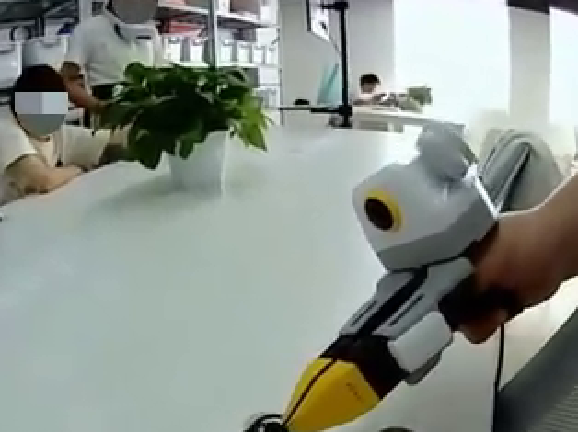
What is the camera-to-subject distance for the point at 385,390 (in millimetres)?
178

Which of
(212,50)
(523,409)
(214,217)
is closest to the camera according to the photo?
(523,409)

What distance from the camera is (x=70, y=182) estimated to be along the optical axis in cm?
106.1

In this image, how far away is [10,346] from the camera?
325 millimetres

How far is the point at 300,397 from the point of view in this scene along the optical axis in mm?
188

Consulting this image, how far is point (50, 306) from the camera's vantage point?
0.40m

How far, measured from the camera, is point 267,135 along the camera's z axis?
1.64 metres

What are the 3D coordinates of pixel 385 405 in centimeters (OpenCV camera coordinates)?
(7.5, 14.1, 26.3)

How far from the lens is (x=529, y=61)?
4212 millimetres

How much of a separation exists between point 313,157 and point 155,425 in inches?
39.12

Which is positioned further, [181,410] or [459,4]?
[459,4]

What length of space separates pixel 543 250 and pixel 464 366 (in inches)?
5.58

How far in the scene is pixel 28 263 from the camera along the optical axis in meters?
0.53

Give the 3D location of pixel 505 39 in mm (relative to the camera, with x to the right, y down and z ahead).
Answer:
(2847, -2539, 4290)

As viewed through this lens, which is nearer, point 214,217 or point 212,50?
point 214,217

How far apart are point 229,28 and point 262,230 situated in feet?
13.67

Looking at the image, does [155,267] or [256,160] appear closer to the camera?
[155,267]

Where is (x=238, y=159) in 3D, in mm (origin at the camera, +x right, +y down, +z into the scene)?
(-149, -173, 1154)

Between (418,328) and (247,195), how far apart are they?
636 mm

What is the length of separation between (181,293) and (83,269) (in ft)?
0.60

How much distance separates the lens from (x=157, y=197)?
0.81 metres

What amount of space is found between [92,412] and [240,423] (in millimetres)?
122

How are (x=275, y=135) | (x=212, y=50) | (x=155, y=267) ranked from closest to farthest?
(x=155, y=267) → (x=275, y=135) → (x=212, y=50)
